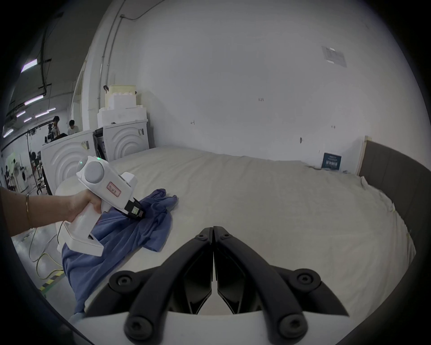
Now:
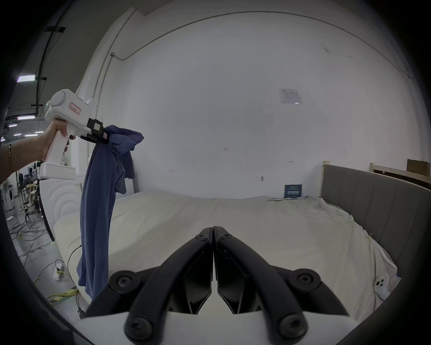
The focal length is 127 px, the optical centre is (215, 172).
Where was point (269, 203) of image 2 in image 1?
[308, 169]
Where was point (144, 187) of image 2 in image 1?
[160, 142]
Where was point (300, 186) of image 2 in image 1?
[339, 158]
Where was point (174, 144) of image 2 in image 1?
[197, 91]
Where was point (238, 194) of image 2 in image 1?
[271, 155]
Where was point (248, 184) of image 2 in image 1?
[284, 145]
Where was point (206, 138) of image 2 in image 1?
[237, 85]
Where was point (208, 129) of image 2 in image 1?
[240, 75]
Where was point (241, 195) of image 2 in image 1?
[274, 156]
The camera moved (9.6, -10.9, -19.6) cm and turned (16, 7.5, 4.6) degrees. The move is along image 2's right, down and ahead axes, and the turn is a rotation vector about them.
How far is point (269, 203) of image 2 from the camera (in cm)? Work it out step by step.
Match in image 1: (308, 169)
Lens distortion: too large to triangulate
Depth ≈ 97.8 cm
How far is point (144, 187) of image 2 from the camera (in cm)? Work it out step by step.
Match in image 1: (160, 142)
Lens distortion: too large to triangulate
Depth ≈ 160.5 cm
